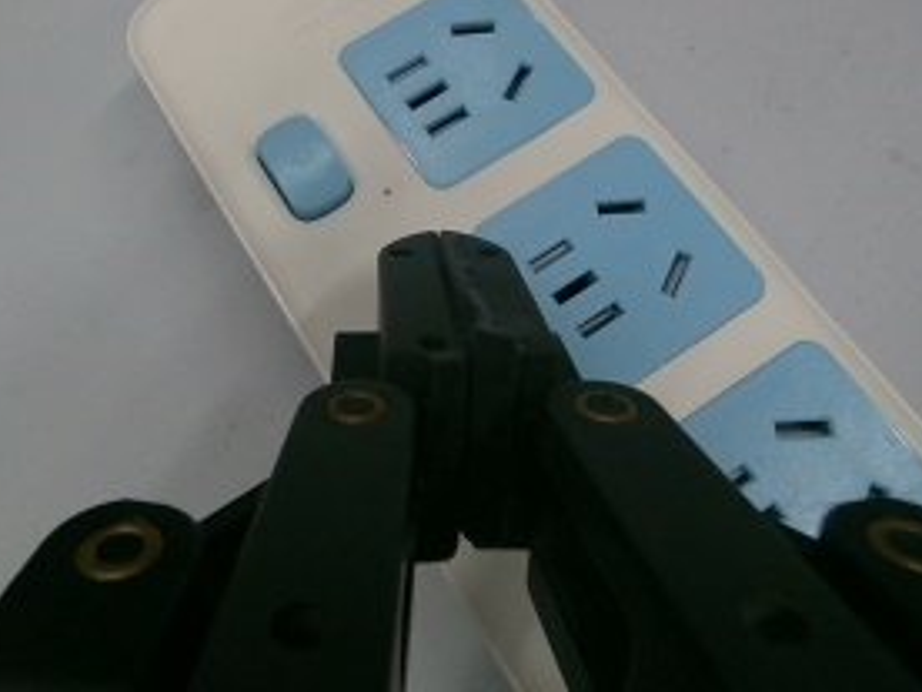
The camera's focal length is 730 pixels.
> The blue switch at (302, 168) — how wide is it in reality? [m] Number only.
0.011
